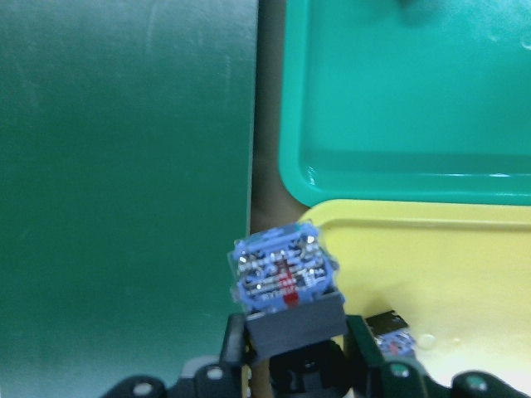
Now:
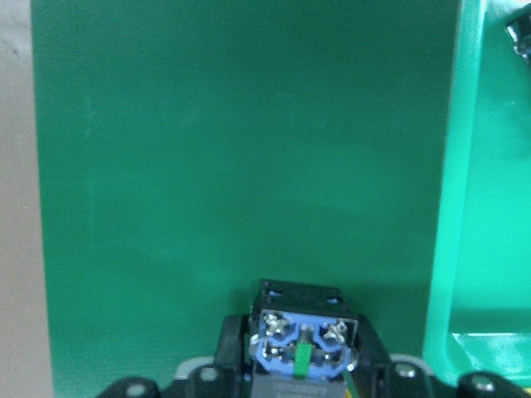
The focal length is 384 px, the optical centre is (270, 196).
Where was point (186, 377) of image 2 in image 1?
on the gripper
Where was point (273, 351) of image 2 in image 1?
moved
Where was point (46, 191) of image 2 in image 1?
out of view
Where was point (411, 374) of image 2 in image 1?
on the gripper
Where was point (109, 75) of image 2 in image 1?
out of view
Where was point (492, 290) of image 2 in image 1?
[343, 133]
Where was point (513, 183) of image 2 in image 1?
[355, 43]
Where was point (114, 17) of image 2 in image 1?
out of view
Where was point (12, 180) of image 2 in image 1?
out of view
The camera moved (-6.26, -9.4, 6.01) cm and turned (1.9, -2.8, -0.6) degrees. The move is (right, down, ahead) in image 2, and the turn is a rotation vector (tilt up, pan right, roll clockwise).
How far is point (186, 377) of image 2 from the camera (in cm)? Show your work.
Same point in image 1: it moves with the camera, so can't triangulate
Estimated depth ≈ 10.7 cm
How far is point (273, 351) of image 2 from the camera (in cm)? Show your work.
Same point in image 1: it moved, so can't triangulate
Estimated depth ≈ 12.4 cm
